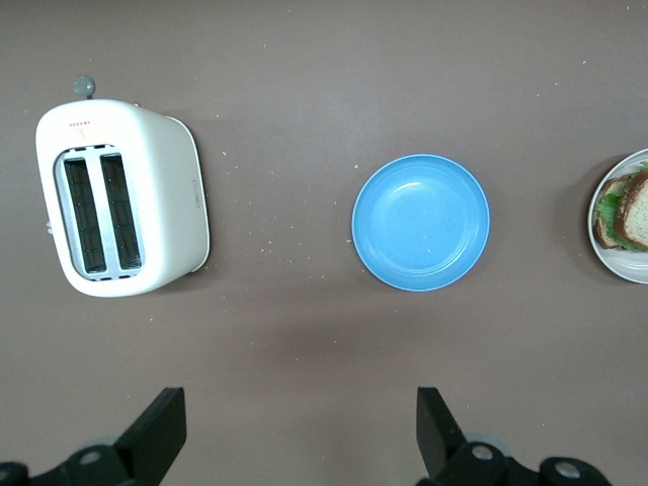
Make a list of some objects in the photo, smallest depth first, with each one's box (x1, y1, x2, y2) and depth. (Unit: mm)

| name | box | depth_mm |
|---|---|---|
| white toaster | [35, 99, 210, 297] | 462 |
| sandwich | [594, 162, 648, 251] | 524 |
| white plate | [587, 149, 648, 284] | 579 |
| blue plate | [351, 155, 490, 292] | 583 |

